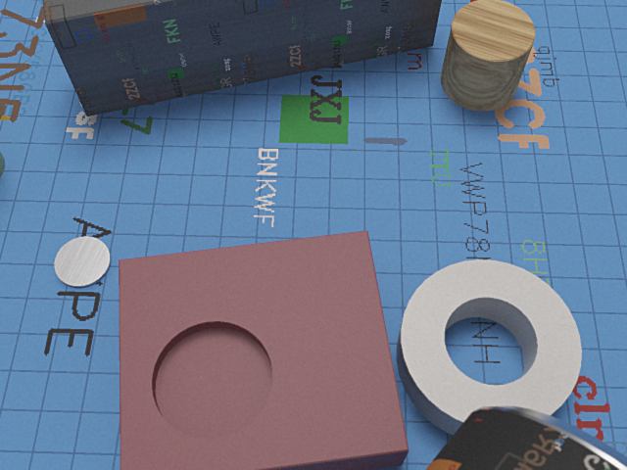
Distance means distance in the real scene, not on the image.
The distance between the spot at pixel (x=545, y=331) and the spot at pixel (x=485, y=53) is 114 mm.
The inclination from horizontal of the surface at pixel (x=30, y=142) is 0°.
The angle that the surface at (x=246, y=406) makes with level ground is 0°.
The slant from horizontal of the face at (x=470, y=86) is 90°.
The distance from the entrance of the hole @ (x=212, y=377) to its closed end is 6 mm.
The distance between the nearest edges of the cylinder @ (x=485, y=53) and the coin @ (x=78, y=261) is 159 mm.
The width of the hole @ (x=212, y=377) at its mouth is 40 mm.
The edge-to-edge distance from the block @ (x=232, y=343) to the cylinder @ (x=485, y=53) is 87 mm.
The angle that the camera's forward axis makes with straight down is 28°.
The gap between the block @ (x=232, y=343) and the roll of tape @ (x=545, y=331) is 5 mm.
